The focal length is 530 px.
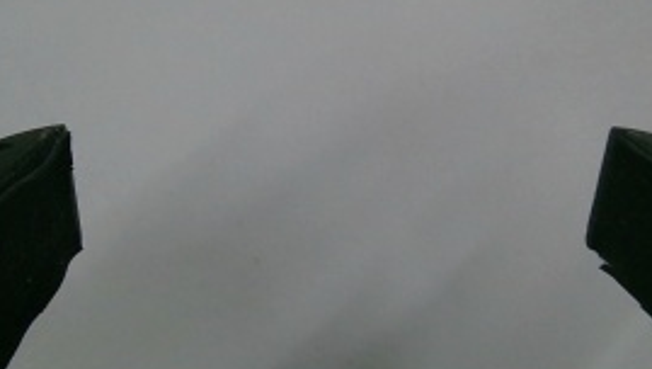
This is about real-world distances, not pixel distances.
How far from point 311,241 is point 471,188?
5.4 cm

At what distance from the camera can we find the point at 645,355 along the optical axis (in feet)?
0.49

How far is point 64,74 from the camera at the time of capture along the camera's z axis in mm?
192

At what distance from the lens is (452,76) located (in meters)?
0.19

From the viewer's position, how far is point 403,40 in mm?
198

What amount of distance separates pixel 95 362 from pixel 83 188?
0.06 metres

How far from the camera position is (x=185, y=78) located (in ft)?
0.62

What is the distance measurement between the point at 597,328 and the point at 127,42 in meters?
0.18

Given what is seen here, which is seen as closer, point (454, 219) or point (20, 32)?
point (454, 219)

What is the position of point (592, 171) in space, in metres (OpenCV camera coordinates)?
(0.086, -0.005, 0.174)

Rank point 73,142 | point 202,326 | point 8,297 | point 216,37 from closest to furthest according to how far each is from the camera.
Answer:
point 8,297, point 202,326, point 73,142, point 216,37

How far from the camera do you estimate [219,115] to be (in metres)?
0.18

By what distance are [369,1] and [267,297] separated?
123mm

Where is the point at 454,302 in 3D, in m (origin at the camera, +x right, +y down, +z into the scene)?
(0.036, 0.033, 0.156)

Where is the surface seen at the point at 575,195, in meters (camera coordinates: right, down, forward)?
(0.078, 0.003, 0.170)

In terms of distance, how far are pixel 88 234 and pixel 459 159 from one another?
0.12m

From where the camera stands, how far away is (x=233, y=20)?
0.665 ft

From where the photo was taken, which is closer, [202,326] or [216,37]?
[202,326]

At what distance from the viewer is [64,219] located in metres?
0.08

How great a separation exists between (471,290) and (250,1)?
13.7 cm

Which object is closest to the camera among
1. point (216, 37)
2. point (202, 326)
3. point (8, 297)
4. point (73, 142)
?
point (8, 297)

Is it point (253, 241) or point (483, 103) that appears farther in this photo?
point (483, 103)

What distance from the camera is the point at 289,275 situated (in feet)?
0.52
